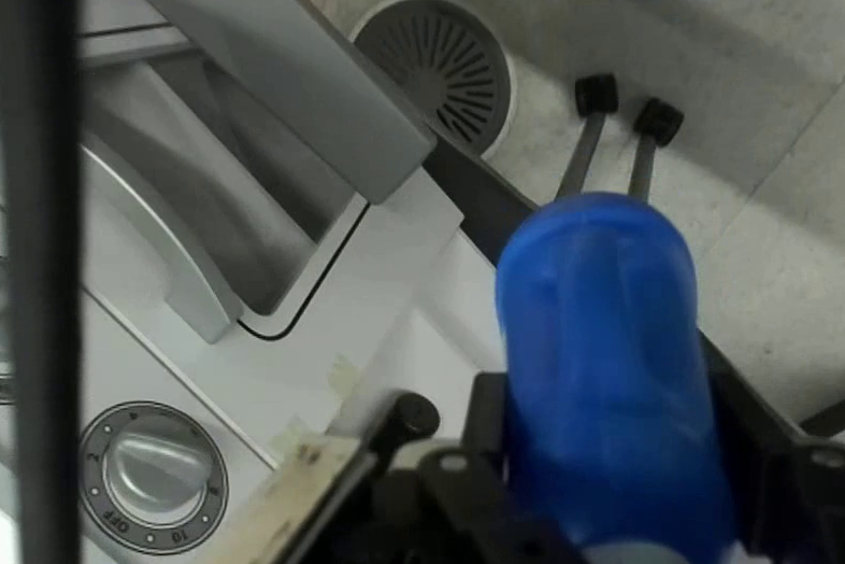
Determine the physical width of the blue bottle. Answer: approximately 3.8 cm
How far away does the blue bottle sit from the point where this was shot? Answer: approximately 13.5 cm
